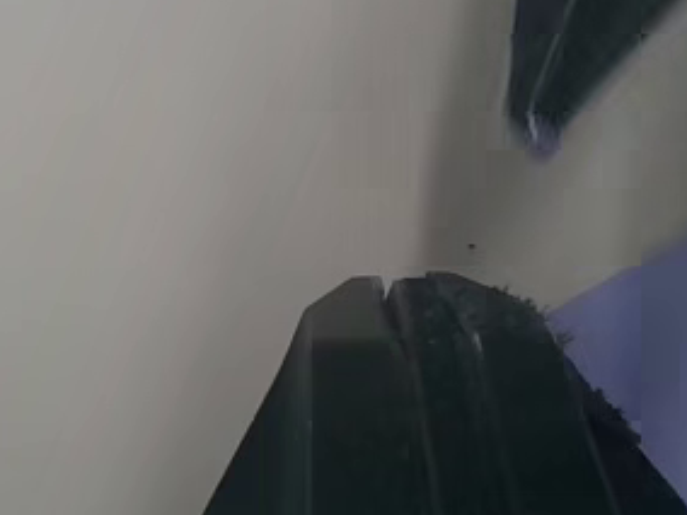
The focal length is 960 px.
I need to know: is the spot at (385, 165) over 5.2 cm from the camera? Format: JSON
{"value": true}
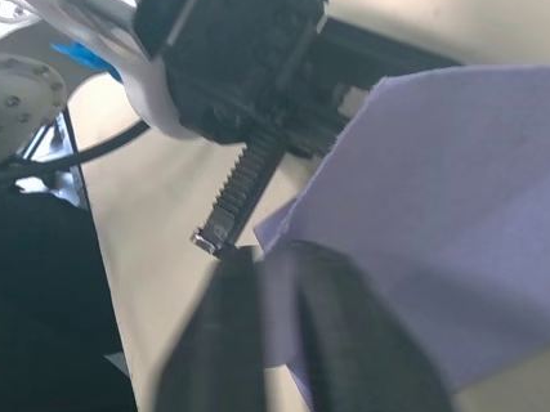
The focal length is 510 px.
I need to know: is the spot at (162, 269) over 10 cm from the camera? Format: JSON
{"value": true}
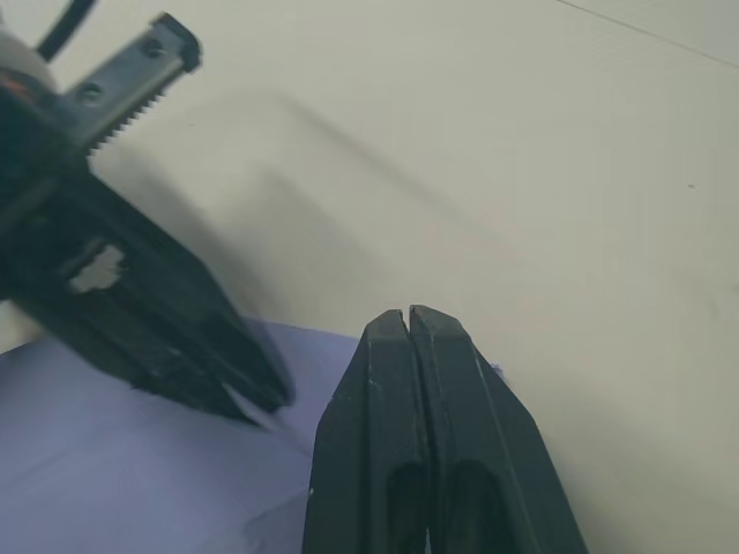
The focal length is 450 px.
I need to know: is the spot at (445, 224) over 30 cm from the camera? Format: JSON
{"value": false}
